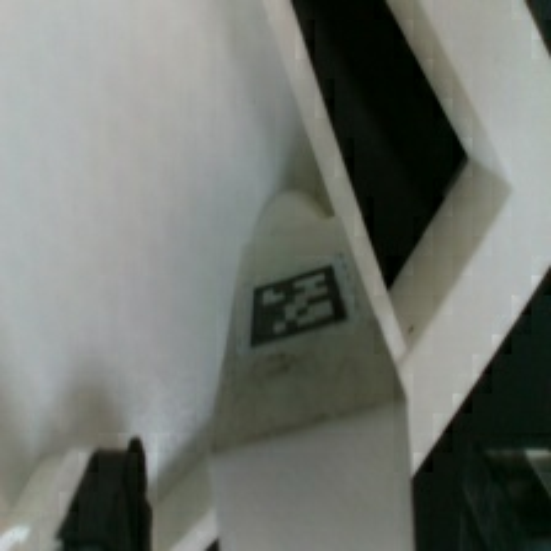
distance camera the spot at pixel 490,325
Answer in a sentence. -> From the viewpoint of this photo, the spot at pixel 490,325 is 12.3 cm away.
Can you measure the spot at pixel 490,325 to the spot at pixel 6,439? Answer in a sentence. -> Measured in 3D, the distance from the spot at pixel 490,325 to the spot at pixel 6,439 is 18.3 cm.
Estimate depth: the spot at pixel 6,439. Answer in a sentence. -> The spot at pixel 6,439 sits 15.8 cm from the camera.
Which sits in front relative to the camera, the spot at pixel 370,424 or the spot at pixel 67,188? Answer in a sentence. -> Of the spot at pixel 67,188 and the spot at pixel 370,424, the one nearer the lens is the spot at pixel 370,424.
